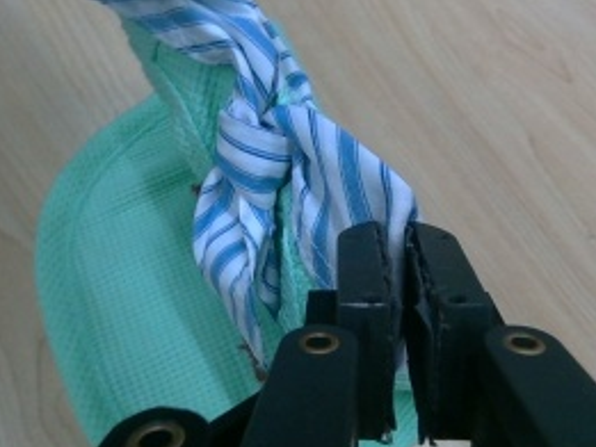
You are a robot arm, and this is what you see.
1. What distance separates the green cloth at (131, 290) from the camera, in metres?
About 0.192 m from the camera.
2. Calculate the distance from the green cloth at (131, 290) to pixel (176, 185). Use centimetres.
It's about 4.7 cm.
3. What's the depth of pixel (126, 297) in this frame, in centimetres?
19.1 cm.
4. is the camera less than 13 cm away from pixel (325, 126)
yes
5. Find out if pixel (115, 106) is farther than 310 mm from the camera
no
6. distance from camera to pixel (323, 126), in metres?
Looks like 0.096 m.
